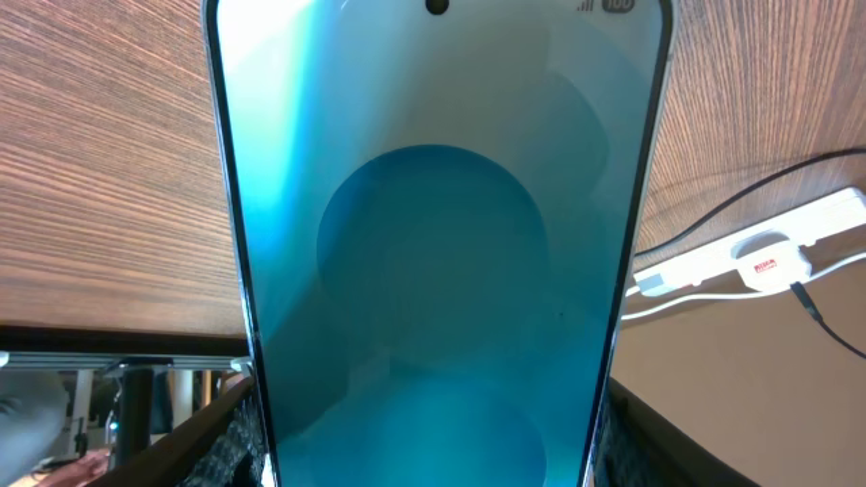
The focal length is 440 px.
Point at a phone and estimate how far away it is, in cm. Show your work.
Pixel: (437, 122)
Edge pixels: (236, 243), (632, 243)
Size in pixels = 632 - 236 = 396 px
Real size ≈ 6.8 cm
Depth = focal length * real size / size in pixels = 440 * 6.8 / 396 = 7.6 cm
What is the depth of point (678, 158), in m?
0.268
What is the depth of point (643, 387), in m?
0.842
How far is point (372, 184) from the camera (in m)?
0.073
